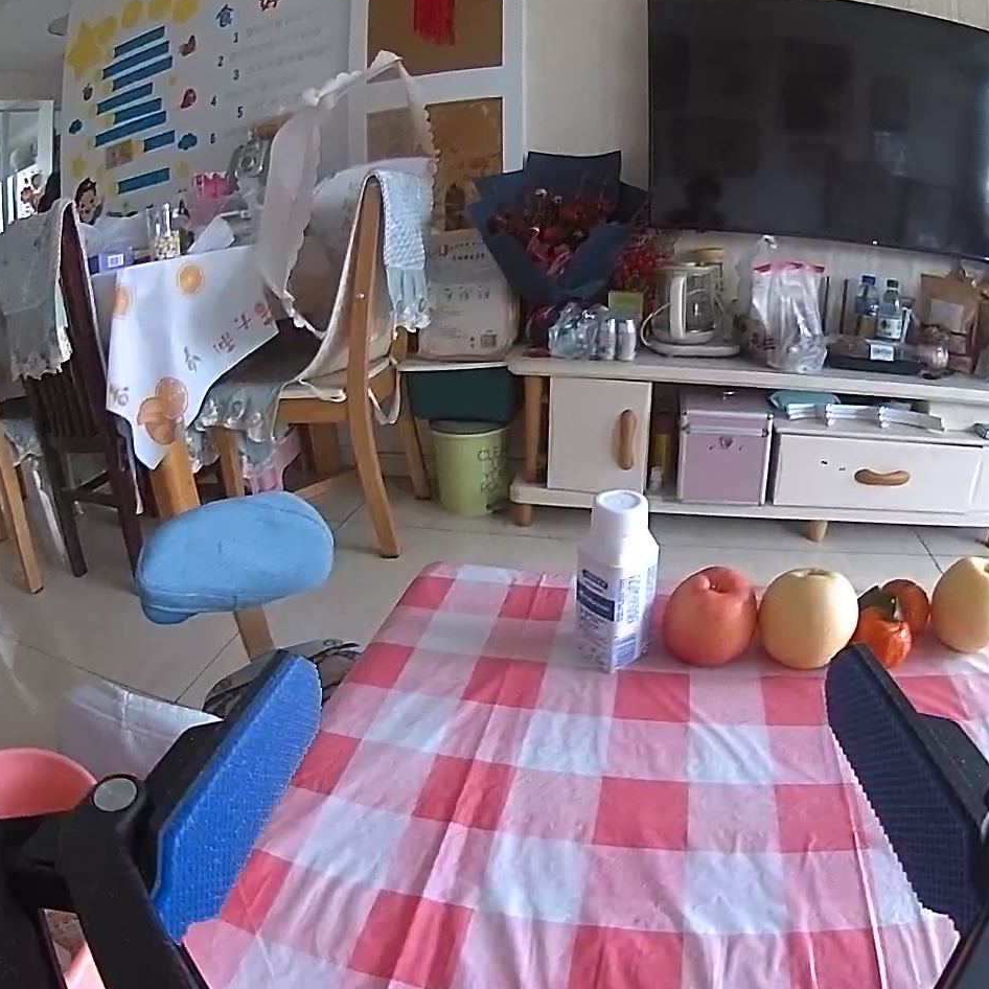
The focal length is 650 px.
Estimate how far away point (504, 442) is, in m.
1.69
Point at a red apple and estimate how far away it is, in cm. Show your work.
Pixel: (712, 617)
Edge pixels: (709, 567), (709, 667)
Apparent span = 667 - 567 = 100 px
Actual span ≈ 7.9 cm
Depth = focal length * actual span / apparent span = 650 * 7.9 / 100 = 51.4 cm
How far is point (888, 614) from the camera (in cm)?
46.9
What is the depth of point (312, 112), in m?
1.01
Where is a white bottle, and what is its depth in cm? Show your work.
Pixel: (616, 580)
Edge pixels: (575, 575), (656, 584)
Apparent span = sqrt((656 - 575)^2 + (584 - 575)^2) = 81 px
Actual span ≈ 6.1 cm
Depth = focal length * actual span / apparent span = 650 * 6.1 / 81 = 49.0 cm
